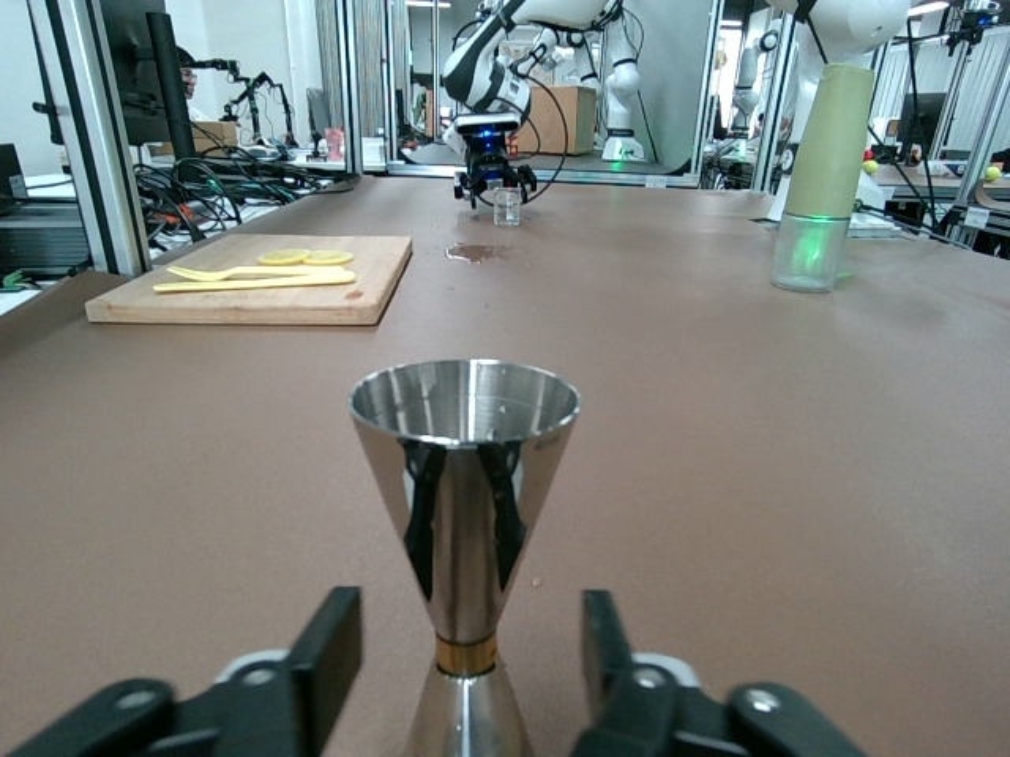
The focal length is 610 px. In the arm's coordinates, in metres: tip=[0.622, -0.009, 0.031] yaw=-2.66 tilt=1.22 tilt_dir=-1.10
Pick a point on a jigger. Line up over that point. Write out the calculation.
Jigger: pixel (466, 538)
Spot straight below the gripper: (471, 616)
Gap right in the image ≈ 0.002 m
Gap up in the image ≈ -0.028 m, after correcting for the viewing angle (in raw pixels, the point is above the landing spot)
Image right, in the arm's axes = (cos(yaw), sin(yaw)) = (cos(-2.66), sin(-2.66)) = (-0.886, -0.463)
Image up, in the arm's axes = (-sin(yaw), cos(yaw)) = (0.463, -0.886)
Move = gap right · image right + gap up · image up = 0.002 · (-0.886, -0.463) + (-0.028) · (0.463, -0.886) = (-0.015, 0.024) m
Goal = tip + move = (0.622, -0.009) + (-0.015, 0.024) = (0.607, 0.015) m
Distance to move = √((-0.015)² + 0.024²) = 0.028 m
Lined up to begin with (within 0.02 m)? 0.028 ≥ 0.02, so no
